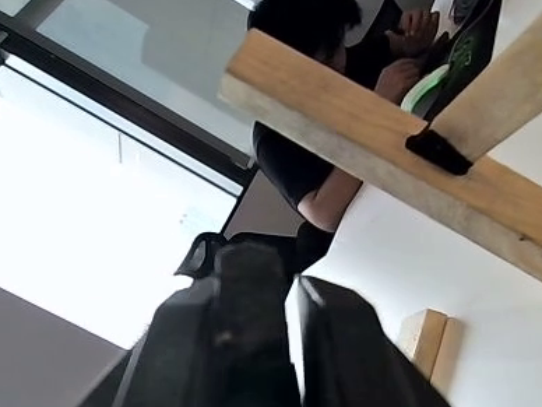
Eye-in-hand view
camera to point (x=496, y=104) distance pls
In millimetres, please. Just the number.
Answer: 171
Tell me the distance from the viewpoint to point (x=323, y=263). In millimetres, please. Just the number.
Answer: 813
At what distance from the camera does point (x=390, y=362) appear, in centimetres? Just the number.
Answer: 6.7
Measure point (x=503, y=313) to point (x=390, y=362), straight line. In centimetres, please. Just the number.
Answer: 27.2
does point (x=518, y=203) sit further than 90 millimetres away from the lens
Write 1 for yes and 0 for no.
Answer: 1
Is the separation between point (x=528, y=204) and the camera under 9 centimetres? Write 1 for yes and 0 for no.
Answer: 0
